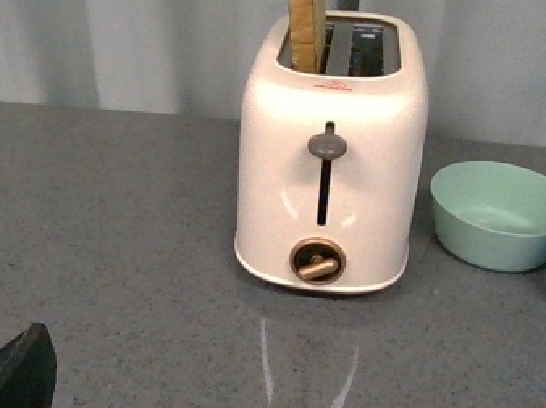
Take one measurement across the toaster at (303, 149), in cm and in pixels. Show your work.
Physical size: about 12.1 cm
Endpoints: (240, 144), (420, 159)
Size in pixels = sqrt((420 - 240)^2 + (159 - 144)^2) = 181 px
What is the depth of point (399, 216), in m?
0.445
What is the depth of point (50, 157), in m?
0.686
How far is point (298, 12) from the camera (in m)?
0.456
